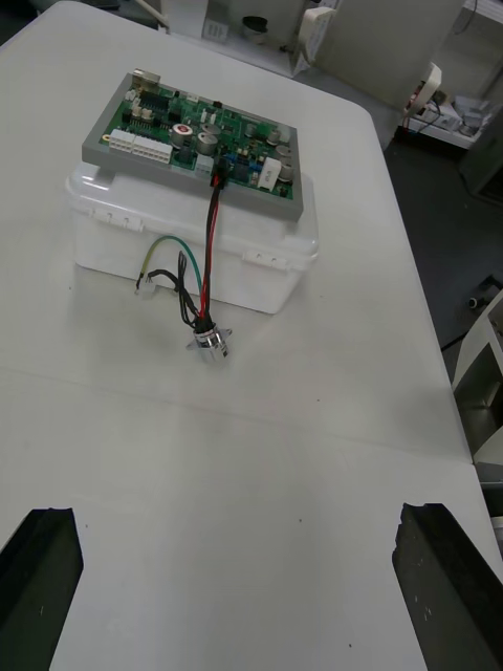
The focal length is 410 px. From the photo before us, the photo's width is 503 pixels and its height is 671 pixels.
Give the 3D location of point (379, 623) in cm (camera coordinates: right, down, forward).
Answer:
(10.5, 23.1, 32.5)

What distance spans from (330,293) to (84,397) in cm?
33.5

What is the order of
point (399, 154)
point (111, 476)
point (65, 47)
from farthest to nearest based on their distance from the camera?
point (399, 154) > point (65, 47) > point (111, 476)

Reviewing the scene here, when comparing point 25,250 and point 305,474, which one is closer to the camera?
point 305,474

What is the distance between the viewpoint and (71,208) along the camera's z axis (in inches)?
14.96

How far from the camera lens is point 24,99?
0.61 metres

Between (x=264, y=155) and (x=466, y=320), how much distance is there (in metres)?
1.72

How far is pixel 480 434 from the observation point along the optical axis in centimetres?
46.2

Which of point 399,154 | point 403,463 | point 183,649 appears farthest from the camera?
point 399,154

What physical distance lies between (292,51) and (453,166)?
1.33 m

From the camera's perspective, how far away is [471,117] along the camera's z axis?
105.71 inches

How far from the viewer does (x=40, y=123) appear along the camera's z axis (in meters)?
0.58

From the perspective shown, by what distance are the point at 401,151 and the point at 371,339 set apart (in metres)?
2.65

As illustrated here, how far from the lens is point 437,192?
2.51 metres

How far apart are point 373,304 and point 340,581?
1.143 feet

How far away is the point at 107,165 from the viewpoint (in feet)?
1.12

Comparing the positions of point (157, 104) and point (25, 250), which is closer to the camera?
point (157, 104)

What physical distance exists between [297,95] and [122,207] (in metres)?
0.75

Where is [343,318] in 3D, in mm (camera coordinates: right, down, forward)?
(122, -20, 528)

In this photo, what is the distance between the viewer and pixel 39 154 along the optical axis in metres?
0.54

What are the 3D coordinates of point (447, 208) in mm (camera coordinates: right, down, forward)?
(1186, -748, 2422)

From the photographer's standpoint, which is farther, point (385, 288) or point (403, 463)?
point (385, 288)

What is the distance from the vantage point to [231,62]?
938mm
